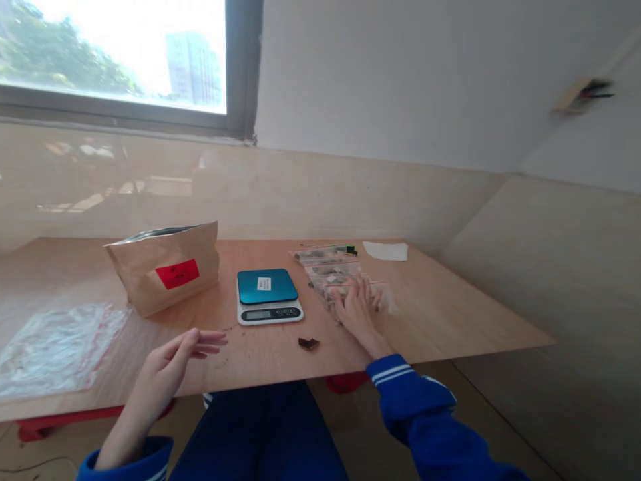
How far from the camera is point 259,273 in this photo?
51.3cm

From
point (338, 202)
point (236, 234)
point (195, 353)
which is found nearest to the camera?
point (195, 353)

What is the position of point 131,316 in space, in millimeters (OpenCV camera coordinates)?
(-358, 193, 348)

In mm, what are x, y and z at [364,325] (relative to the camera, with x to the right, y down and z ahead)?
(74, 197, 386)

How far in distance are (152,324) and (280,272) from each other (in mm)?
294

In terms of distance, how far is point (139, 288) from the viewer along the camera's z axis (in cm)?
32.3

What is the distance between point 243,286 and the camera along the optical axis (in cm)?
45.8

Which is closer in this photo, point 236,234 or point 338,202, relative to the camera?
point 236,234

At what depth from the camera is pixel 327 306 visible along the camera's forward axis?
478mm

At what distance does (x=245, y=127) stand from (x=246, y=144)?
0.05 metres

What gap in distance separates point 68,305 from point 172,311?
0.19 metres

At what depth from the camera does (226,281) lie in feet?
1.62

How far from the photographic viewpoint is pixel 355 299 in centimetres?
42.6

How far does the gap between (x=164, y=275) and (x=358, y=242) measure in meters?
0.64

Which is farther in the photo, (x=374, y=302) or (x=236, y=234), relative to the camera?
(x=236, y=234)

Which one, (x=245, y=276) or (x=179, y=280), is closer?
(x=179, y=280)

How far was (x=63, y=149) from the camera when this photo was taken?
1661 mm

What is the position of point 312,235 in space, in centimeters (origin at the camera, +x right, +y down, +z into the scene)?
(-3.0, -2.0, 73.3)

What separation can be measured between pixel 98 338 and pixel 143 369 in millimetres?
201

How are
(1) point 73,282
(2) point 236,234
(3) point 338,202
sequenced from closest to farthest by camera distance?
(1) point 73,282 < (2) point 236,234 < (3) point 338,202

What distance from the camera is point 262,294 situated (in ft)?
1.47

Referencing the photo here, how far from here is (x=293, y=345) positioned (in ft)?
1.25

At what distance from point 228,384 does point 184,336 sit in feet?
0.45
